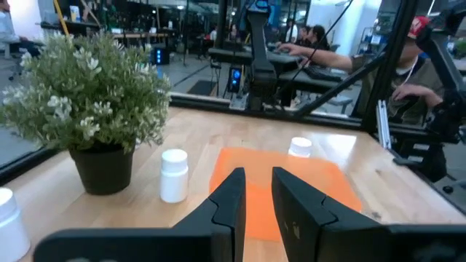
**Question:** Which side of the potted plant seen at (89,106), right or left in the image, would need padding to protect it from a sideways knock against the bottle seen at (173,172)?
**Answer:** right

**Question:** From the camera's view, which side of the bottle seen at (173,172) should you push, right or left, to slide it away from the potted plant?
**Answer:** left

